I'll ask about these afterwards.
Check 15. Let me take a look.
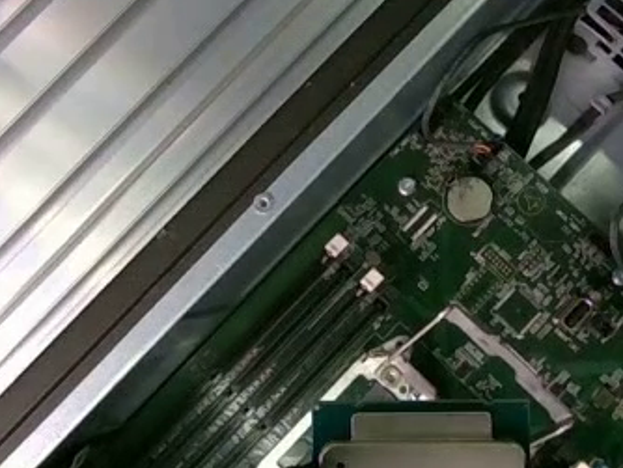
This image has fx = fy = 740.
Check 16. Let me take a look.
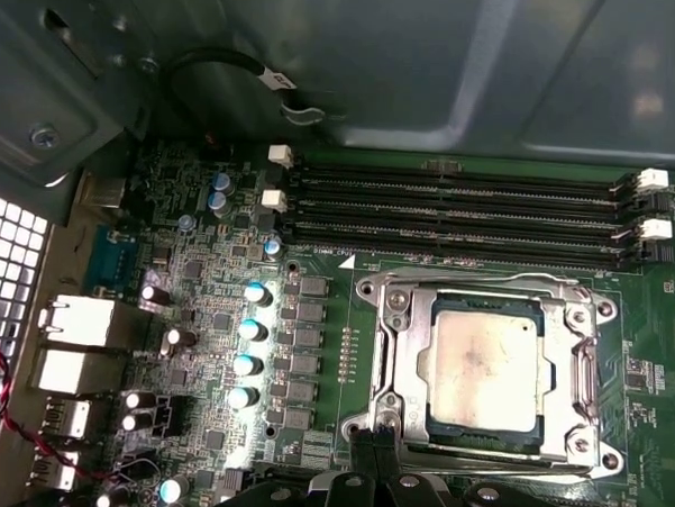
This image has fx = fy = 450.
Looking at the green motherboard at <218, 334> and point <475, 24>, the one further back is the green motherboard at <218, 334>.
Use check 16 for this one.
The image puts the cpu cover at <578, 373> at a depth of 164 mm.
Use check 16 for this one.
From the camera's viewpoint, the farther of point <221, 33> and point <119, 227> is point <119, 227>.
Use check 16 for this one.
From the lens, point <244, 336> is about 175 mm away.
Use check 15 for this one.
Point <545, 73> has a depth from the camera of 327 mm.
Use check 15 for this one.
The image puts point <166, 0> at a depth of 370 mm.
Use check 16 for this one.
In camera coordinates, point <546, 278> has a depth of 177 mm.
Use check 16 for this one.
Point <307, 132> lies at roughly 196 mm from the camera.
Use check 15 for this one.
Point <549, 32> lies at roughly 326 mm from the camera.
